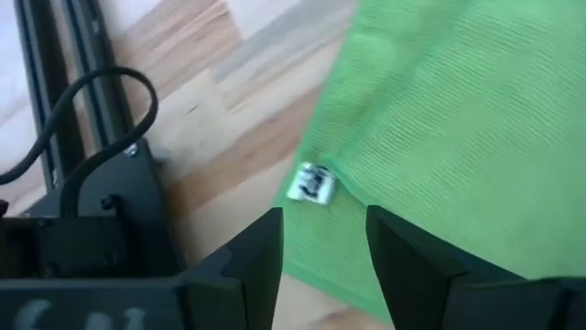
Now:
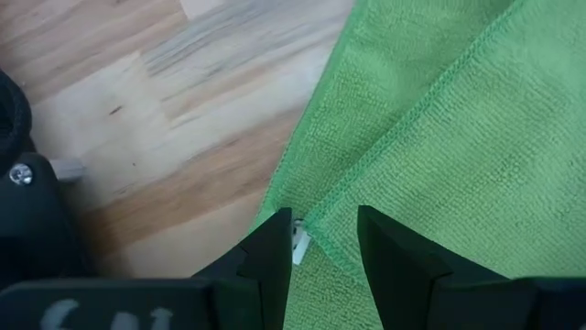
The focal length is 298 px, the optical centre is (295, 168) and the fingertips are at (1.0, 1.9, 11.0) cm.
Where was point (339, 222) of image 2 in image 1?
[358, 164]
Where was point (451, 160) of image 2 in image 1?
[447, 100]
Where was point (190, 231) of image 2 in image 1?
[241, 192]
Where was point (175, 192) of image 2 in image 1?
[229, 163]
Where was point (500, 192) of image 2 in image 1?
[497, 119]
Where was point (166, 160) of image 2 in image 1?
[224, 140]
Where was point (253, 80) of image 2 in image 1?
[288, 72]
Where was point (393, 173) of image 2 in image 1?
[398, 118]
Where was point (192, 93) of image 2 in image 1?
[246, 88]
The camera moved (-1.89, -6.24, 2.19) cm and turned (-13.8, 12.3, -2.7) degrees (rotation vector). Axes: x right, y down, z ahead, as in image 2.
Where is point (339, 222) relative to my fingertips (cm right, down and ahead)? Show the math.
Same point in image 1: (358, 164)
Lens distortion: small
Corrected for the turn = (358, 164) rotated by (13.8, -12.3, 2.7) degrees = (296, 93)
Disparity in y = 93 - 222 = -129 px
Pixels from centre = 93 - 168 = -75 px
Depth = (focal length × move down - pixels from centre × move ahead) / disparity = (298 × (-6.24) - (-75) × 2.19) / (-129) = (-1859.52 - (-164.25)) / (-129) = -1695.27 / (-129) = 13.1 cm
Right of the camera = (x - centre x) × depth / focal length = (339 - 295) × 13.1 / 298 = 1.9 cm
Down from the camera = (y - centre y) × depth / focal length = (222 - 168) × 13.1 / 298 = 2.4 cm
From the fingertips = (right, down, depth) - fingertips = (1.9, 2.4, 13.1) - (1.0, 1.9, 11.0) = (0.9, 0.5, 2.1) cm
Would the fingertips close on that exact spot? no
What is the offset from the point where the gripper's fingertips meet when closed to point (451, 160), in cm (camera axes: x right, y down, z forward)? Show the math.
Same point in image 1: (447, 100)
Lens distortion: small
Corrected for the turn = (447, 100) rotated by (13.8, -12.3, 2.7) degrees = (387, 34)
Disparity in y = 34 - 160 = -126 px
Pixels from centre = 34 - 168 = -134 px
Depth = (focal length × move down - pixels from centre × move ahead) / disparity = (298 × (-6.24) - (-134) × 2.19) / (-126) = (-1859.52 - (-293.46)) / (-126) = -1566.06 / (-126) = 12.4 cm
Right of the camera = (x - centre x) × depth / focal length = (451 - 295) × 12.4 / 298 = 6.5 cm
Down from the camera = (y - centre y) × depth / focal length = (160 - 168) × 12.4 / 298 = -0.3 cm
From the fingertips = (right, down, depth) - fingertips = (6.5, -0.3, 12.4) - (1.0, 1.9, 11.0) = (5.5, -2.2, 1.4) cm
Would the fingertips close on that exact spot? no
